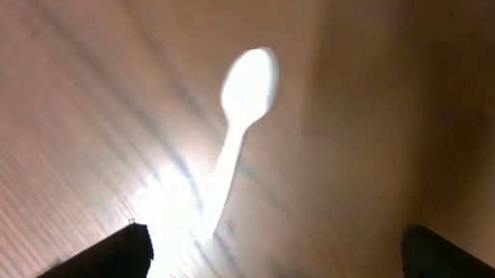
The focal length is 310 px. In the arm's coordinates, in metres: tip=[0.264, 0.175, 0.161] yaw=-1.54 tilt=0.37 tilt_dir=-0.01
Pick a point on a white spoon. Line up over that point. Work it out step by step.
White spoon: pixel (249, 85)
Going straight down, the gripper lands at: (268, 151)
Error right in the image ≈ -0.016 m
Error up in the image ≈ 0.057 m
Image right, in the arm's axes = (cos(yaw), sin(yaw)) = (cos(-1.54), sin(-1.54)) = (0.031, -1.000)
Image up, in the arm's axes = (-sin(yaw), cos(yaw)) = (1.000, 0.031)
Move = error right × image right + error up × image up = -0.016 × (0.031, -1.000) + 0.057 × (1.000, 0.031) = (0.057, 0.018) m
Goal = tip + move = (0.264, 0.175) + (0.057, 0.018) = (0.321, 0.193) m
Distance to move = √(0.057² + 0.018²) = 0.060 m
Lined up before the move (within 0.02 m)? 0.060 ≥ 0.02, so no
